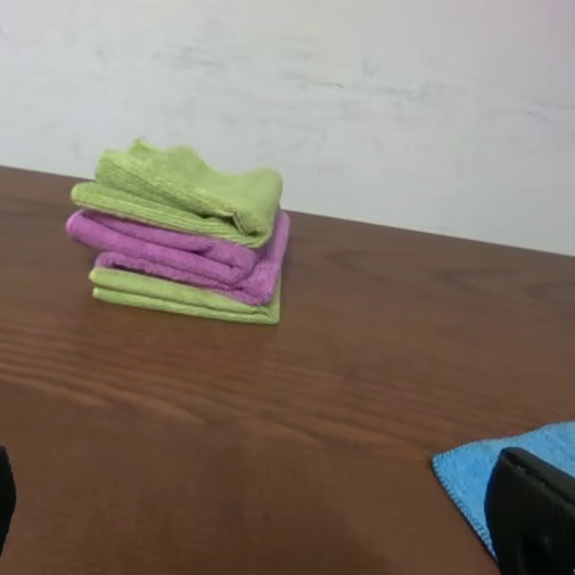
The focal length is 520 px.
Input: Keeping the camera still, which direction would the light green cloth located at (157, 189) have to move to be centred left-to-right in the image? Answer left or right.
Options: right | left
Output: right
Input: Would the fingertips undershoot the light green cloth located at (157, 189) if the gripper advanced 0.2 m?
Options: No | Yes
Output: Yes
